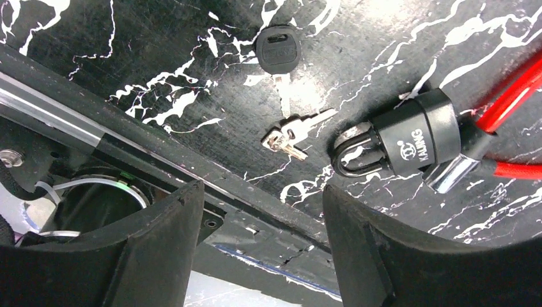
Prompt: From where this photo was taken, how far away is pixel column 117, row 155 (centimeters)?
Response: 22.2 centimeters.

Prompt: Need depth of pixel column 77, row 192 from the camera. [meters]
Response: About 0.208 meters.

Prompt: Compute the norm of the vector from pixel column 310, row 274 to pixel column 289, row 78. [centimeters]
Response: About 27.4 centimeters, straight-line.

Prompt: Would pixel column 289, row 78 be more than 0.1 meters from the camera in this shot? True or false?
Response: True.

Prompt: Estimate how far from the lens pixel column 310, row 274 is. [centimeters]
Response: 36.0 centimeters, roughly.

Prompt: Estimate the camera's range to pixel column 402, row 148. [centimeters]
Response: About 19.4 centimeters.

